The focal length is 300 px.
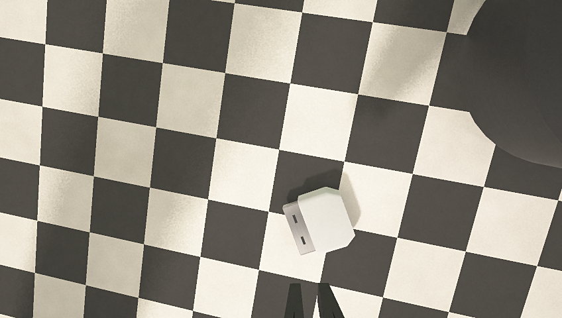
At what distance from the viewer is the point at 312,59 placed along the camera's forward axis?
157mm

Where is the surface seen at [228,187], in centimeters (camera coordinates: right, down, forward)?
(-3.0, 1.6, 17.2)

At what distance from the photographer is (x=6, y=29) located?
0.175 meters

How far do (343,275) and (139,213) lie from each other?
12.7 cm

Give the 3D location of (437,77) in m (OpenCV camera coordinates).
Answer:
(0.079, -0.041, 0.151)

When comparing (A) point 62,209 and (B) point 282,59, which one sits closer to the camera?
(B) point 282,59

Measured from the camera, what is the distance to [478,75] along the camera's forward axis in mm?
133

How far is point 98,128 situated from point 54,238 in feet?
0.260

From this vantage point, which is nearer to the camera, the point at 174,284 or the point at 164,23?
the point at 164,23

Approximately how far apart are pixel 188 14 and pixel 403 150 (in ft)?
0.447

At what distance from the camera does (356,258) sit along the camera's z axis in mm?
168

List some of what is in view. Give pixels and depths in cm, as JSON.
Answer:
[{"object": "plug", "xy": [319, 221], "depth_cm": 15.7}]

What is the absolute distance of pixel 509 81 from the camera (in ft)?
0.370

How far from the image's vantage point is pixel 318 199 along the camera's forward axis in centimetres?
15.5

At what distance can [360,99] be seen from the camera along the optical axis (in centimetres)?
15.7

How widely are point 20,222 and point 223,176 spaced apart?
0.139 m

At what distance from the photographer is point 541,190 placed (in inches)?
5.99
